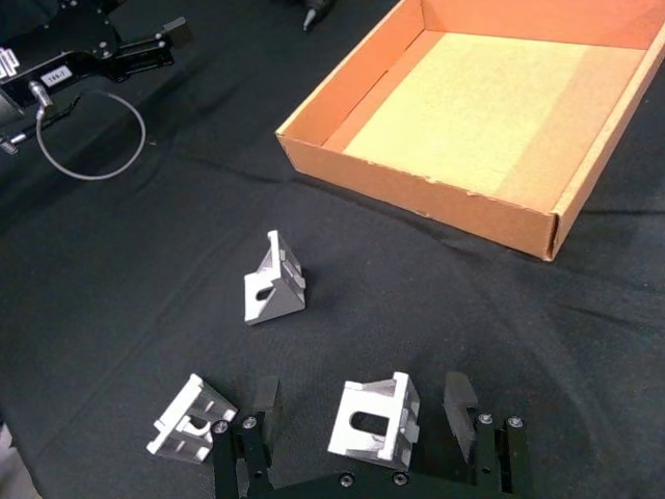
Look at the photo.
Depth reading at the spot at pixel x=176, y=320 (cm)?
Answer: 28.0 cm
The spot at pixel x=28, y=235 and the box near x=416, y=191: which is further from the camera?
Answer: the spot at pixel x=28, y=235
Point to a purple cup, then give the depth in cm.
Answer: This photo doesn't show any purple cup.
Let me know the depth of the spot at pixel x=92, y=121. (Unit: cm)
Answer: 48.3 cm
